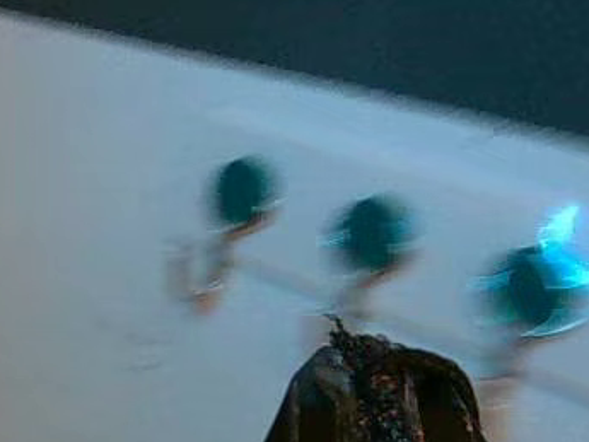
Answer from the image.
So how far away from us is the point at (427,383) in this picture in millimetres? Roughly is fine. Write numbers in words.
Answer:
Eighty-eight millimetres
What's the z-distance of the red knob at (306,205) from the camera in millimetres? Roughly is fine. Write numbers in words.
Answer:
Red knob not found
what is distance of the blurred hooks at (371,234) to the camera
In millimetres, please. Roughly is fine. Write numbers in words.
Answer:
One hundred eighty millimetres
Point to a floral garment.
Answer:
Not in this picture
